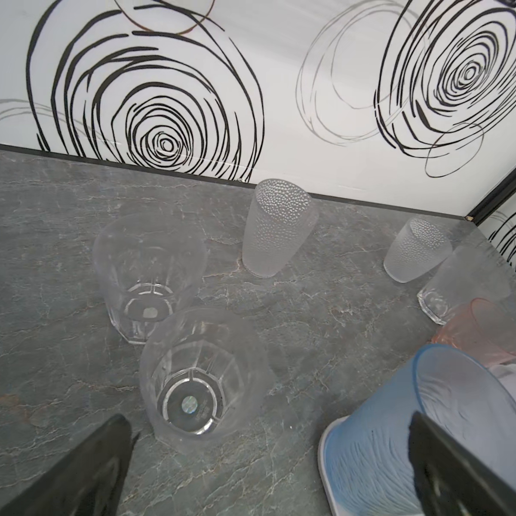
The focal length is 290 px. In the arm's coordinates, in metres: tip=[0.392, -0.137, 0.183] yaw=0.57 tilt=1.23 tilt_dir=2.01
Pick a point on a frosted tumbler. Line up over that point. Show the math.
Frosted tumbler: pixel (277, 244)
Spot straight below the gripper: (185, 497)
Offset right in the picture ≈ 0.052 m
Offset up in the picture ≈ 0.202 m
Picture right, in the arm's axes = (cos(yaw), sin(yaw)) = (cos(0.57), sin(0.57)) = (0.842, 0.540)
Picture up, in the arm's axes = (-sin(yaw), cos(yaw)) = (-0.540, 0.842)
Move = offset right * picture right + offset up * picture up = 0.052 * (0.842, 0.540) + 0.202 * (-0.540, 0.842) = (-0.065, 0.198) m
New position = tip + move = (0.392, -0.137) + (-0.065, 0.198) = (0.327, 0.061) m
Distance to move = sqrt((-0.065)^2 + 0.198^2) = 0.208 m
Lined up before the move (within 0.02 m)? 0.208 >= 0.02, so no
